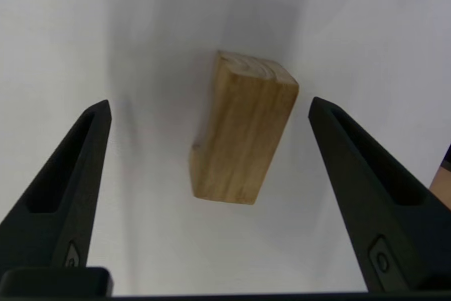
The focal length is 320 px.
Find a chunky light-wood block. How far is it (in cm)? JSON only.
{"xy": [256, 86], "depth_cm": 11.4}
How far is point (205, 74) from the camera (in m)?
0.148
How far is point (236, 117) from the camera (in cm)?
11.9
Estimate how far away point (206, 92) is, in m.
0.152
